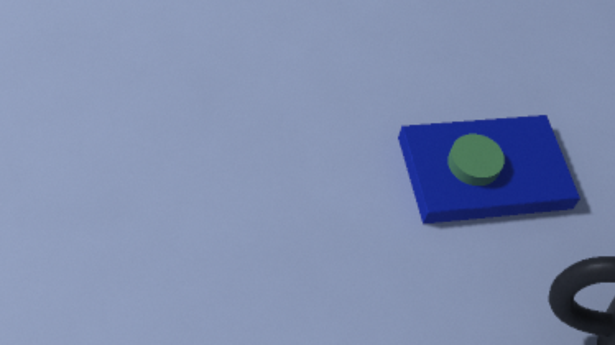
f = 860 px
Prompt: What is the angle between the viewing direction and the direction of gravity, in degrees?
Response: 36

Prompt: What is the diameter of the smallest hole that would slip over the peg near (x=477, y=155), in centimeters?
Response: 2.5

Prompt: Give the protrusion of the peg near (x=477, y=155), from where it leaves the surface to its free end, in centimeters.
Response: 0.7

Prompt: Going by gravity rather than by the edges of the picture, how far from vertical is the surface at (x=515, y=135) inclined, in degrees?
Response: 90

